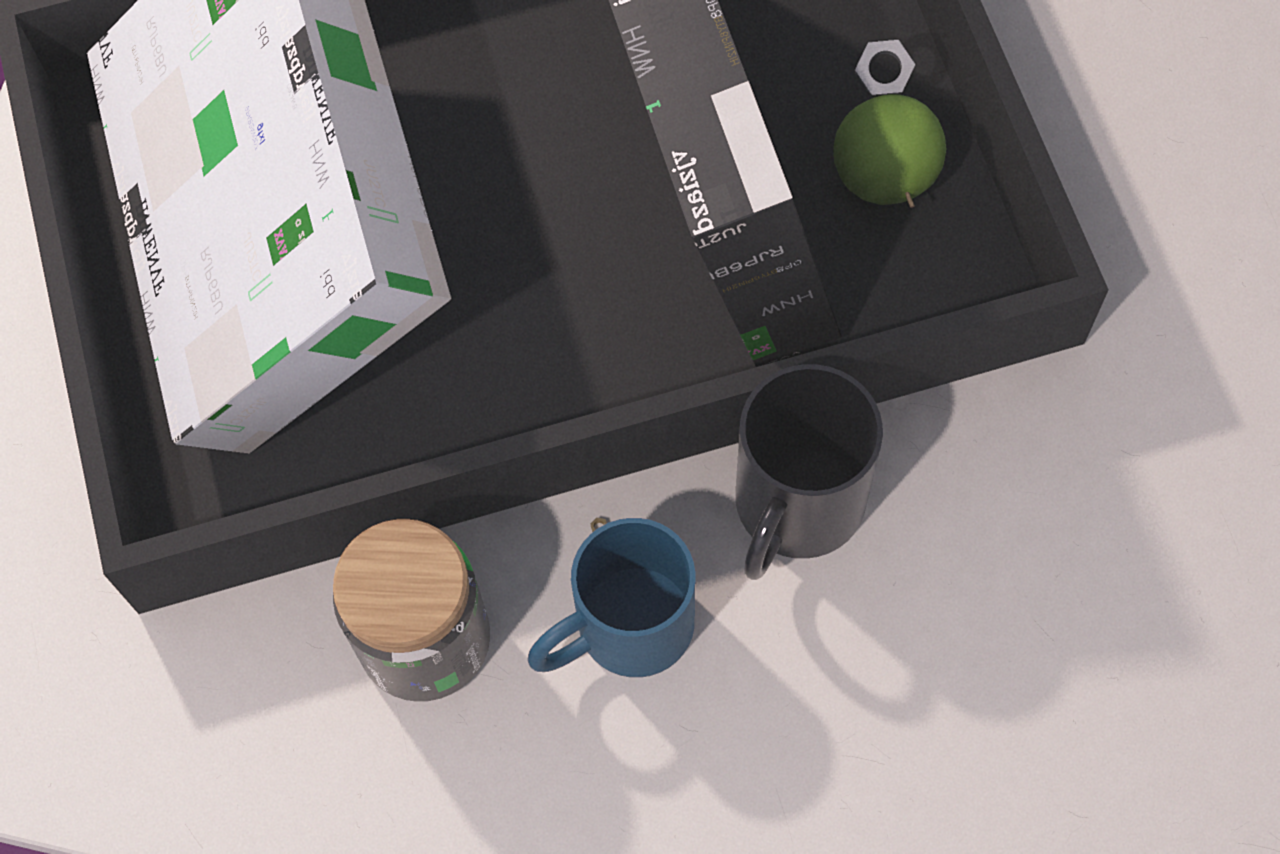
In camera coordinates, the nut at (890, 49) has a depth of 119.2 centimetres.
In this image, the depth of the box at (262, 205) is roughly 110.6 centimetres.
Looking through the camera, pixel (817, 754) is about 110.1 centimetres away.
The distance between the lens and pixel (691, 98) is 103.6 centimetres.
In camera coordinates, pixel (124, 271) has a depth of 122.9 centimetres.
The distance between the lens and the mug at (626, 596) is 113.6 centimetres.
Of pixel (561, 631) and pixel (416, 114), the one farther from the camera is pixel (416, 114).
The distance between the lens and pixel (409, 190) is 109.5 centimetres.
